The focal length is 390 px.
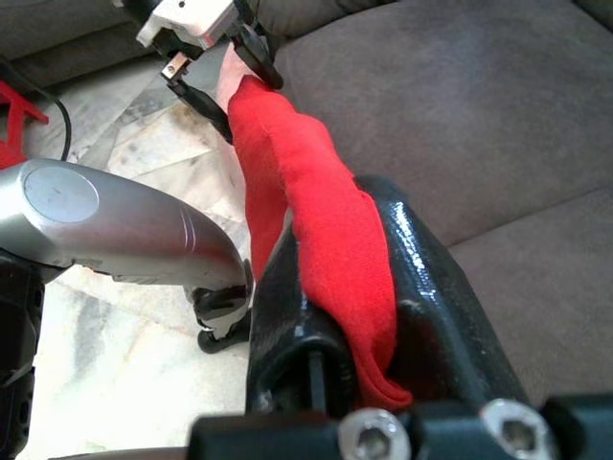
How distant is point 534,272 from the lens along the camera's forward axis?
16.60 inches

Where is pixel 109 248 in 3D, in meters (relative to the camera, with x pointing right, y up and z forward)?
(-0.164, -0.021, 0.320)

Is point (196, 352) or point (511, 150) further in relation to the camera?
point (196, 352)

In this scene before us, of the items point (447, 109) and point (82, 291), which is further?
point (82, 291)

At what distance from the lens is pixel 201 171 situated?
3.838 ft

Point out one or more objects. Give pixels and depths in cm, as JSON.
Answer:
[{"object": "pale marble-patterned floor", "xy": [115, 365], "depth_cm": 90.0}]

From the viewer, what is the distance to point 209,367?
86.1 cm

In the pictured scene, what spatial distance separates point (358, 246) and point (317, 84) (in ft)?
2.13

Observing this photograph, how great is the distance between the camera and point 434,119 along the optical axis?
1.779ft

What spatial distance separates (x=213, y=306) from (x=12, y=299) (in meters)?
0.31

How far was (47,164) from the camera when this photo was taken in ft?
0.98

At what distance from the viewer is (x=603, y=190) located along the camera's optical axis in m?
0.47

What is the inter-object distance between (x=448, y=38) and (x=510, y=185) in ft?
0.97

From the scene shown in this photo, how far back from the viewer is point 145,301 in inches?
38.40

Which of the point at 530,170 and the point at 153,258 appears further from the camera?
the point at 530,170

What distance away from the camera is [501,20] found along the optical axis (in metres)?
0.65

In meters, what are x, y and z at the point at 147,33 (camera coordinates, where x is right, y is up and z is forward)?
(-0.126, 0.152, 0.305)

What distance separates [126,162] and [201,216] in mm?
950
